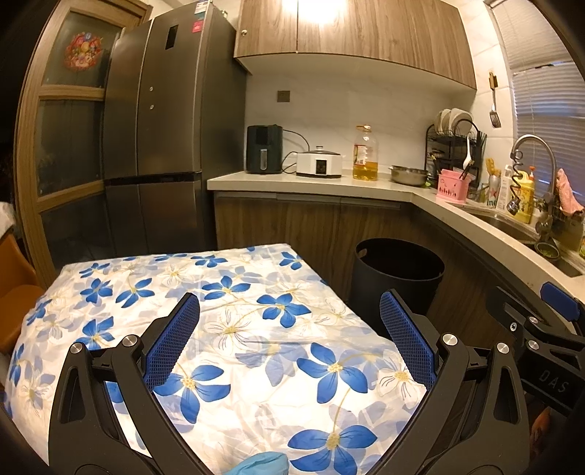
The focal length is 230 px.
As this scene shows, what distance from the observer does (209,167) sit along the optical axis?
101.9cm

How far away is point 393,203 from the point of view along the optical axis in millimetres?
951

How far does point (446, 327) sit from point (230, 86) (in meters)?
1.533

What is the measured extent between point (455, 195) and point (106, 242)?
198.0 centimetres

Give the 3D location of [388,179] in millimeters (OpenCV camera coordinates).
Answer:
(665, -356, 1369)

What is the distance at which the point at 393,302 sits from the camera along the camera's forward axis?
0.300ft

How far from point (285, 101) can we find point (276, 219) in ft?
2.921

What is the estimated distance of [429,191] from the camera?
104.3 cm

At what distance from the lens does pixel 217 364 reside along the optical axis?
0.862ft

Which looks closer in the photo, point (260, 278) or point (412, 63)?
point (260, 278)

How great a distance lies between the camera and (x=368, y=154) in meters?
1.196

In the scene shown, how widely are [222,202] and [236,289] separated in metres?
0.699

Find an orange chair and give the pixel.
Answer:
[15, 285]

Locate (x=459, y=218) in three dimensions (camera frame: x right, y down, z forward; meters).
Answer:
(0.502, -0.042, 0.522)

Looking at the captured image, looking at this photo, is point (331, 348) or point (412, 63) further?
point (412, 63)

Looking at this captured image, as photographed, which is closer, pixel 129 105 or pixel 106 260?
pixel 106 260

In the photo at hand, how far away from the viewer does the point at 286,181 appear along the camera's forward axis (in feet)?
3.235

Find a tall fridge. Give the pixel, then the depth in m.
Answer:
(161,146), 0.850 m

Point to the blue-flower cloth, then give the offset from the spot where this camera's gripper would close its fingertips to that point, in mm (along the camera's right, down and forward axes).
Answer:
[227,329], offset (-102, 123, 199)

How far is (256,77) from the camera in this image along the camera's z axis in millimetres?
1294
